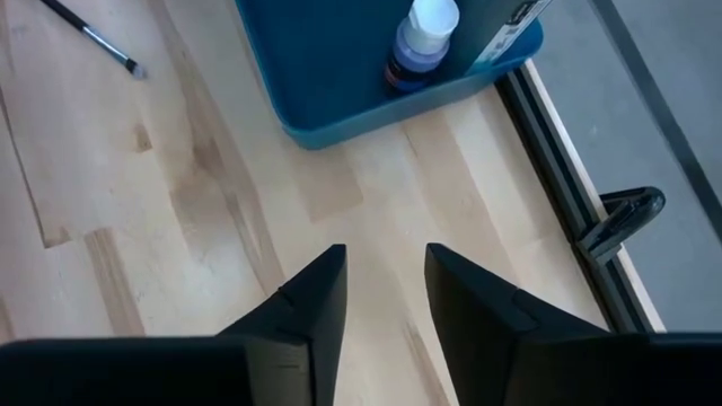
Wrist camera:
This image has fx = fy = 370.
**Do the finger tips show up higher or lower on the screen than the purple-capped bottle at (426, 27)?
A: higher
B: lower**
B

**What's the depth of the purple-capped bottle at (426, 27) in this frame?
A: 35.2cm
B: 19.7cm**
B

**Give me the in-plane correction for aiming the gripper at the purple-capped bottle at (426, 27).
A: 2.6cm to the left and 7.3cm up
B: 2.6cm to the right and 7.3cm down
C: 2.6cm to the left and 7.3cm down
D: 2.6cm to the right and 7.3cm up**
D

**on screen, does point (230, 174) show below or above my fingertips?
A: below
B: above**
B

